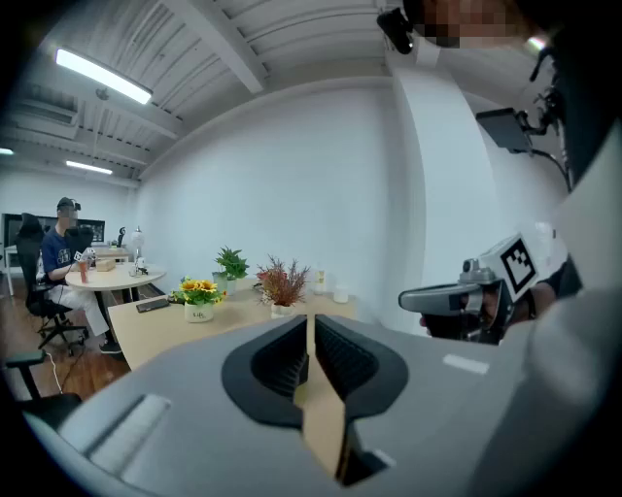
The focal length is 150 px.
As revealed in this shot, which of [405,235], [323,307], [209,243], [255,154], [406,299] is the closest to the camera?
[406,299]

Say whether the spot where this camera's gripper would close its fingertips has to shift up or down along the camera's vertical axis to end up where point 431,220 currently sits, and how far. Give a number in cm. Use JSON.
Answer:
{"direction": "up", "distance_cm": 18.7}

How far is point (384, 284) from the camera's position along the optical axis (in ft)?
3.070

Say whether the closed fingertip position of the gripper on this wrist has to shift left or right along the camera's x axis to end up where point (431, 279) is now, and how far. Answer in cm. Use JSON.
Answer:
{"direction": "right", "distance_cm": 61.7}

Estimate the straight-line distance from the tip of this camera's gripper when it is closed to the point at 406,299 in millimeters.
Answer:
124

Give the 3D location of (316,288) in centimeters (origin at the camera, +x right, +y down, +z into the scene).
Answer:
(3.4, 28.9, 97.4)

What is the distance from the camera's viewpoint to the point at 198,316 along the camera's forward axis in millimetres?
480

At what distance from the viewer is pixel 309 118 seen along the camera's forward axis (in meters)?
1.086

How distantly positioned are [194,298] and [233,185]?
1196mm

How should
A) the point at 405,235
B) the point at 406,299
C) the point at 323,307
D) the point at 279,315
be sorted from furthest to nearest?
the point at 405,235 → the point at 323,307 → the point at 279,315 → the point at 406,299

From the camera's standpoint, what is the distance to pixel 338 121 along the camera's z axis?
1.021m

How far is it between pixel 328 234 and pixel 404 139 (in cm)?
95.5

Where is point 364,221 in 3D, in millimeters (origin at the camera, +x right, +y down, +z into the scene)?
(372, -172, 977)

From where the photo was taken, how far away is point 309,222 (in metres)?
1.078

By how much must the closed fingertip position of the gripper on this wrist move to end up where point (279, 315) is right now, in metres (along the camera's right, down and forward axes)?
(-0.144, 0.243, 0.471)

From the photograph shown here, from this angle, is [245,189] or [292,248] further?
[245,189]

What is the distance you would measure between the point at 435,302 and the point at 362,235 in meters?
0.880

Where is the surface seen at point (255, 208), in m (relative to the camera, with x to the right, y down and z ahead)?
(-0.492, -0.336, 1.216)

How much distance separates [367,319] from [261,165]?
5.118 feet

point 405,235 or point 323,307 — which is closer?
point 323,307

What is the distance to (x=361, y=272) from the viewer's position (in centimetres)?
97.8

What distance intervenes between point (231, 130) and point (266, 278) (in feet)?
6.042

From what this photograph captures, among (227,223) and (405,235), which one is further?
(227,223)

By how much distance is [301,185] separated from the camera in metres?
1.100

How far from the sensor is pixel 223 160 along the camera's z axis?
1358 millimetres

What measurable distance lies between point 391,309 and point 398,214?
673 millimetres

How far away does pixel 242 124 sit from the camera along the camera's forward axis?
129.9 centimetres
